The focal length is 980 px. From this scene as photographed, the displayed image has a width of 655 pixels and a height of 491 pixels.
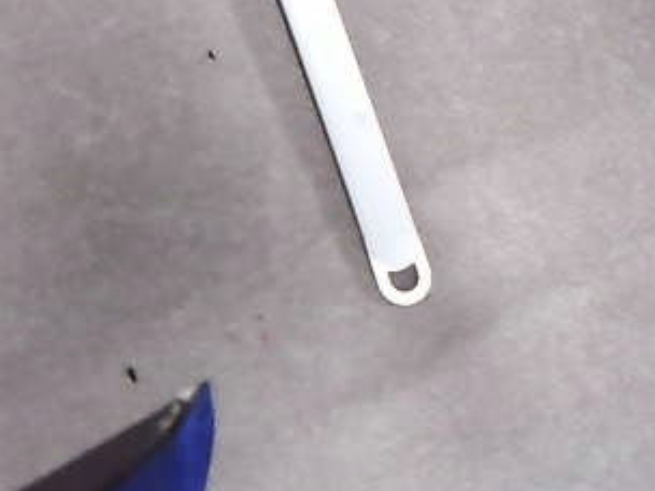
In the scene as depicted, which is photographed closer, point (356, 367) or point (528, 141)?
point (356, 367)

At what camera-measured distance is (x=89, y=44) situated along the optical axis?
0.37 m

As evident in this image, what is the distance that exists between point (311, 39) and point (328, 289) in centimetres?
9.3

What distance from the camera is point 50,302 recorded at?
0.34m

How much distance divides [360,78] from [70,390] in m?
0.15

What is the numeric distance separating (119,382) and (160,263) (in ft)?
0.14

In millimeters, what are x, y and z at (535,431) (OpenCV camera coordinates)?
(72, 66, 338)

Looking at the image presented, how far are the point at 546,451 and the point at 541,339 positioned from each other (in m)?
0.04

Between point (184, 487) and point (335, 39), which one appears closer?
point (184, 487)

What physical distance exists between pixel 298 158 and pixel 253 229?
0.107 ft

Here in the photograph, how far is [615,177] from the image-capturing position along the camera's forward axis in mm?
374

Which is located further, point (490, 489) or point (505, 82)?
point (505, 82)

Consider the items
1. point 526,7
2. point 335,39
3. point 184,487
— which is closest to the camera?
point 184,487

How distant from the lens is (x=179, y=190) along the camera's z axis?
35.7cm

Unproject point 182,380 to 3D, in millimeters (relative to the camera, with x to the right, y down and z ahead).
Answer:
(-47, 44, 335)

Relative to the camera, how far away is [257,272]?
0.35 meters

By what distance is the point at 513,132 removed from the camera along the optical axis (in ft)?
1.24

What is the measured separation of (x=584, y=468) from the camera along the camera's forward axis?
0.34m

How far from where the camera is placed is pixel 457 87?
0.38m

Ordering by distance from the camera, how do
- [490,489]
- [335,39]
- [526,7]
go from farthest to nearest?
[526,7], [335,39], [490,489]

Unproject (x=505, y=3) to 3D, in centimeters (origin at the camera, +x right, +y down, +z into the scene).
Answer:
(7.3, -10.1, 39.8)

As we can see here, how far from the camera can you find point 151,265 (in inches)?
13.67

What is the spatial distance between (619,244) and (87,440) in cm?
19.9
